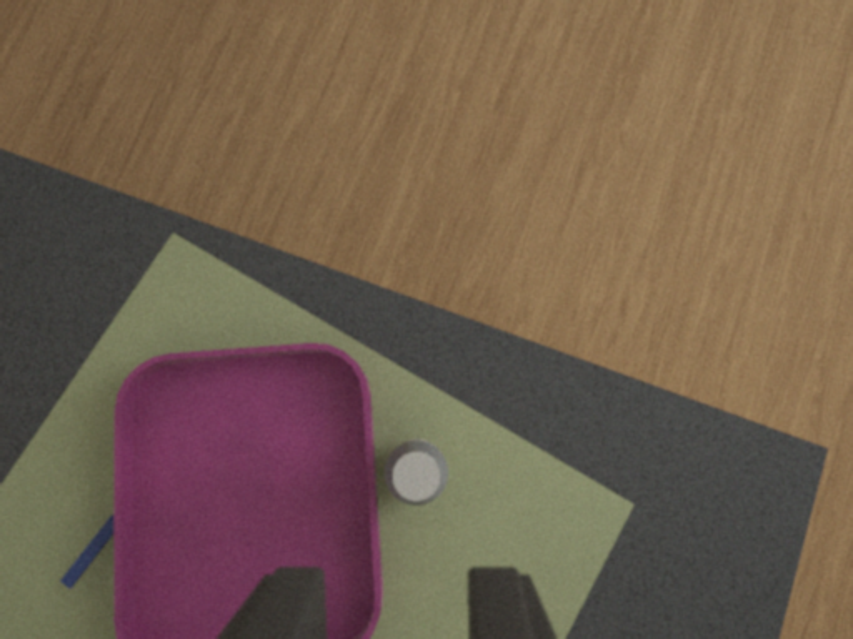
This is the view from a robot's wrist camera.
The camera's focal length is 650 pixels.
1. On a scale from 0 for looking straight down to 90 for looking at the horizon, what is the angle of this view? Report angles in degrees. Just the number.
10
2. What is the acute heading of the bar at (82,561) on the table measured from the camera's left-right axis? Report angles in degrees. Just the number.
54
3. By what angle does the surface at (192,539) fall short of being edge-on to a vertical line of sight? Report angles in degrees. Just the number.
90
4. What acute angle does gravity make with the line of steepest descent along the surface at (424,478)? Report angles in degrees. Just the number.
90
